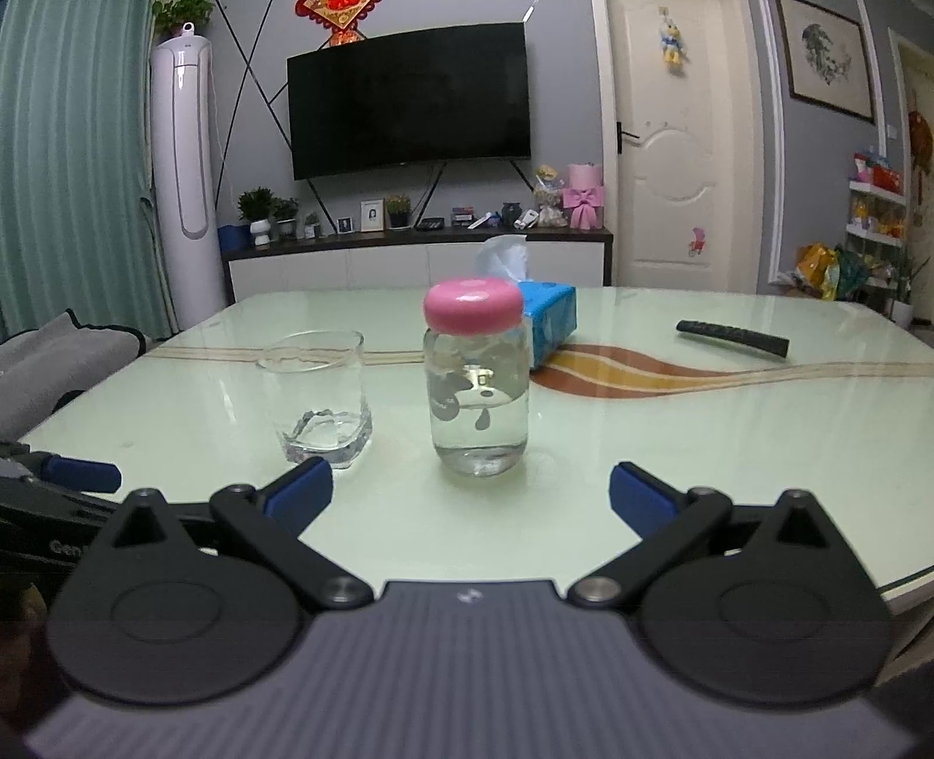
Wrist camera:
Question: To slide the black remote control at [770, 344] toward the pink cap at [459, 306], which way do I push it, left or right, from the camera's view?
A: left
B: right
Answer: A

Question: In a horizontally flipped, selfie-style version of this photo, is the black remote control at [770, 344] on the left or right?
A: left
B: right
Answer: A

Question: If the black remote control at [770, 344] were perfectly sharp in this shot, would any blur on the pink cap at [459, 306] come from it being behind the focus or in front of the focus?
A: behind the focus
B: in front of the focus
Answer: B

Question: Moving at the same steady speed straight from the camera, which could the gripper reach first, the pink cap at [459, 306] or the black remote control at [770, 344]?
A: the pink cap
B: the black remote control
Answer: A

